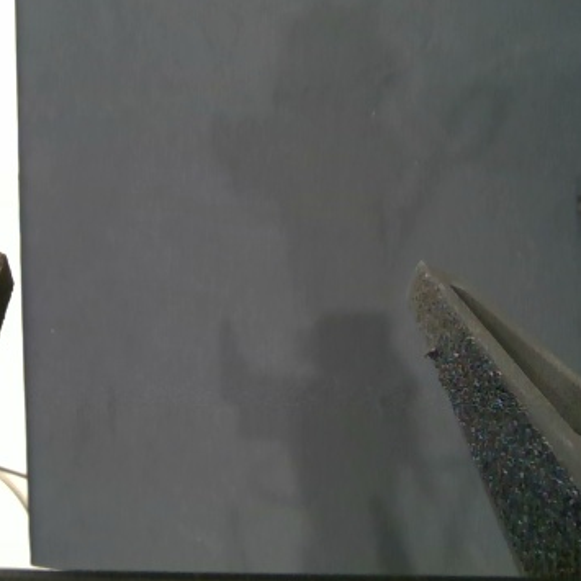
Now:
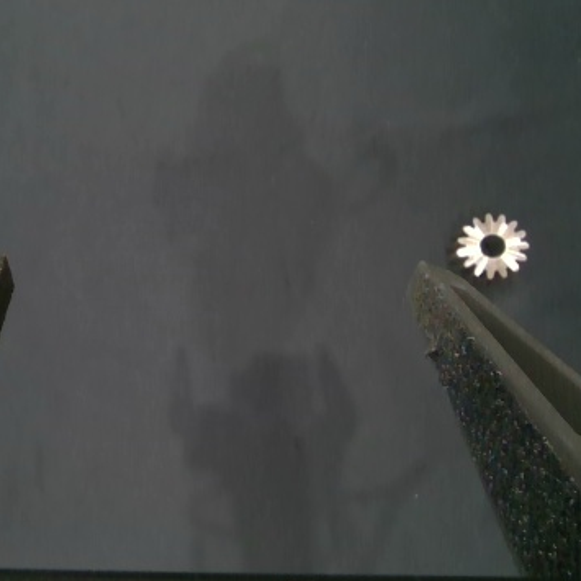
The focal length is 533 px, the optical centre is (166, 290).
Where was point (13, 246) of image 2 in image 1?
[90, 187]
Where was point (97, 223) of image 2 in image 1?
[177, 162]
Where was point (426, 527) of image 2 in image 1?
hidden
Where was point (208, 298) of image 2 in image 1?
[293, 245]
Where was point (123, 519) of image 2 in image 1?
[194, 467]
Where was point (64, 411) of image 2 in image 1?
[138, 356]
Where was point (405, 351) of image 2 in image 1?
[516, 310]
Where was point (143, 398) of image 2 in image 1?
[219, 347]
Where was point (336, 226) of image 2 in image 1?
[444, 168]
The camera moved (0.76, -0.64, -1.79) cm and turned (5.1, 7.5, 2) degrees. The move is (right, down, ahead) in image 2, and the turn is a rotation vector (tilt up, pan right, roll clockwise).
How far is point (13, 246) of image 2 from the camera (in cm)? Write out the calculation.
Match in image 1: (90, 187)
Lens distortion: small
Corrected for the turn = (90, 187) rotated by (-5.1, -7.5, -2) degrees = (16, 237)
Parallax in y = 237 − 246 = -9 px, too small to triangulate
Depth by eye ≈ 44.1 cm
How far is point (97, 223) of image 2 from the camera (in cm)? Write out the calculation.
Match in image 1: (177, 162)
Lens distortion: small
Corrected for the turn = (177, 162) rotated by (-5.1, -7.5, -2) degrees = (104, 212)
Parallax in y = 212 − 223 = -11 px
Pixels from centre = 212 − 290 = -78 px
Depth = (focal length × move down − pixels from centre × move ahead) / parallax = (533 × (-0.64) − (-78) × (-1.79)) / (-11) = (-341.12 − 139.62) / (-11) = -480.74 / (-11) = 43.7 cm
